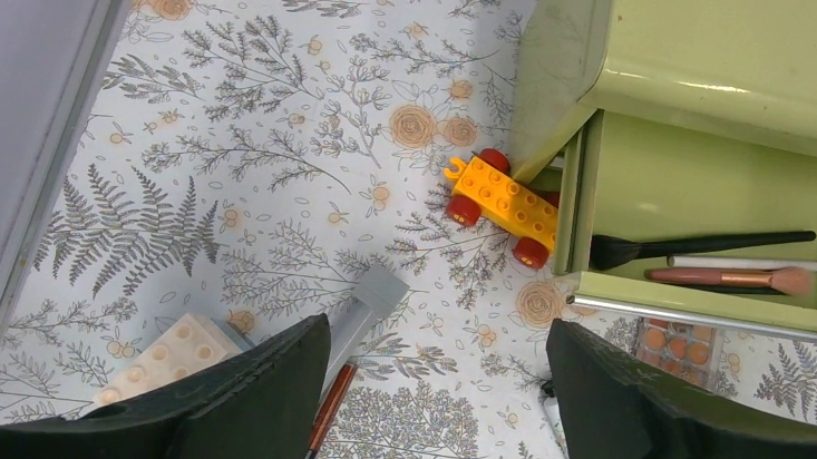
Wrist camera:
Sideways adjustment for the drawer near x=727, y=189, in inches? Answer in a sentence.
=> The left/right gap between the gripper fingers and the drawer near x=727, y=189 measures 8.1 inches to the right.
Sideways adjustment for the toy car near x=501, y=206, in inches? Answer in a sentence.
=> The left/right gap between the gripper fingers and the toy car near x=501, y=206 measures 1.8 inches to the right.
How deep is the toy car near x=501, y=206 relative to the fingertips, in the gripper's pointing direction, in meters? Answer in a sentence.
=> The forward distance from the fingertips along the gripper's axis to the toy car near x=501, y=206 is 0.196 meters.
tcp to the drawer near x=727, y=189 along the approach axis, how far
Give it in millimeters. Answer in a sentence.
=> The fingertips would draw even with the drawer near x=727, y=189 after a forward move of 184 millimeters.
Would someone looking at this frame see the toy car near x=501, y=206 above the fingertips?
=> Yes.
